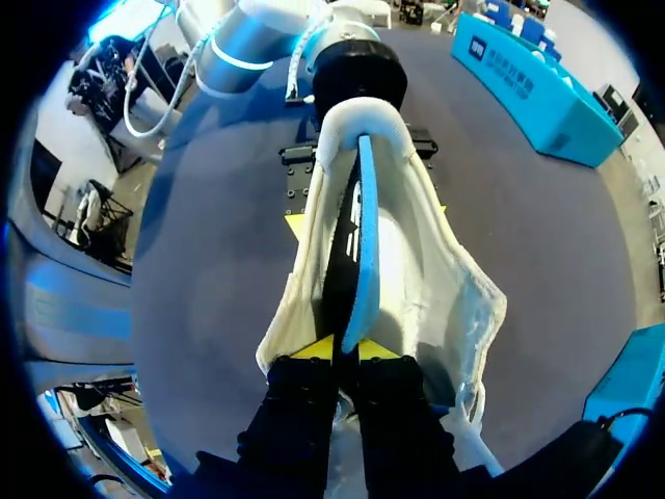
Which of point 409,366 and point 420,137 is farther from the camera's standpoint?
point 420,137

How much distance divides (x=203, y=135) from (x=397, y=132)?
0.338 m

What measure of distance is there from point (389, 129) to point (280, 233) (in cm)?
14.2

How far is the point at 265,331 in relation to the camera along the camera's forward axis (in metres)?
0.177

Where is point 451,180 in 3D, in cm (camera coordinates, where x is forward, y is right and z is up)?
(21.1, 11.5, 8.3)

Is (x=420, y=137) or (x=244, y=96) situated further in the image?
(x=244, y=96)

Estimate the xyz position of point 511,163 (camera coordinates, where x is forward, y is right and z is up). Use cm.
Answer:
(21.7, 22.6, 12.6)

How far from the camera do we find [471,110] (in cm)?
24.9

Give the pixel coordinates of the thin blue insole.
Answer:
[358, 240]

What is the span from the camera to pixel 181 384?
0.160 metres

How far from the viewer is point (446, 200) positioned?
0.670 ft

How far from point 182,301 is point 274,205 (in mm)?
150

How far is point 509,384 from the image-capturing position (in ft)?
0.480

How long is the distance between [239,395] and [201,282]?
0.400ft

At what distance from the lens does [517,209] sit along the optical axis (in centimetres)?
19.8

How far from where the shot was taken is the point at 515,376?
0.147 m

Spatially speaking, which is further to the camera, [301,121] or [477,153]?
[301,121]

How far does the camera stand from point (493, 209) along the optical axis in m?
0.199
